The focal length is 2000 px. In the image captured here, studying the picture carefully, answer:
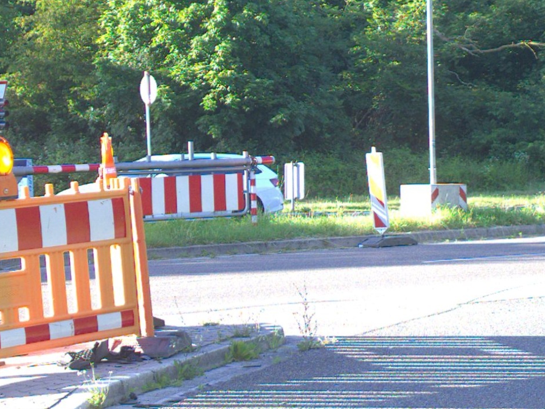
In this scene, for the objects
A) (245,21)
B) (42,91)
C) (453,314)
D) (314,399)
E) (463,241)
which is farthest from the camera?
(42,91)

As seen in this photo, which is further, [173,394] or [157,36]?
[157,36]

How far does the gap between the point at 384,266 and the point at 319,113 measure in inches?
1317

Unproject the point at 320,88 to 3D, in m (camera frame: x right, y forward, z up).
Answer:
(1.43, 59.36, 3.42)

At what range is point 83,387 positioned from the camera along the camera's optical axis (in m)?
11.2

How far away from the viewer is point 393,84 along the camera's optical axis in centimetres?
6007

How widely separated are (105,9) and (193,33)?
5727 mm

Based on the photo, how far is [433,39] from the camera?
60.2 metres

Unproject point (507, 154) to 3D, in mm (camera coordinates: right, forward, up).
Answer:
(7043, 59717, 1496)

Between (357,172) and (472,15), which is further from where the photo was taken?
(472,15)

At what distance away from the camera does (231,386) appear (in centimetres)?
1197

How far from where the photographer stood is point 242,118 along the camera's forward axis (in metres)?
56.0

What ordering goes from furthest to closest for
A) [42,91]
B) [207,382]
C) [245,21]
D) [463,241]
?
[42,91] → [245,21] → [463,241] → [207,382]

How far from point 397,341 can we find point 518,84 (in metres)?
51.8

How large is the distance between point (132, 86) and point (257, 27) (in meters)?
4.40

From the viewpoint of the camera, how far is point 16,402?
35.7 feet

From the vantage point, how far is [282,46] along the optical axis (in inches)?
2194

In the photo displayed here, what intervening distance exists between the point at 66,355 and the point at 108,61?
47661mm

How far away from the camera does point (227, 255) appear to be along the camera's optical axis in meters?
26.0

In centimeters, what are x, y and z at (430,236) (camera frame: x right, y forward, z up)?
(223, 2817, -45)

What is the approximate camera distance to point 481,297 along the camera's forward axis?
18135 millimetres

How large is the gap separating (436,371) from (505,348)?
144 cm
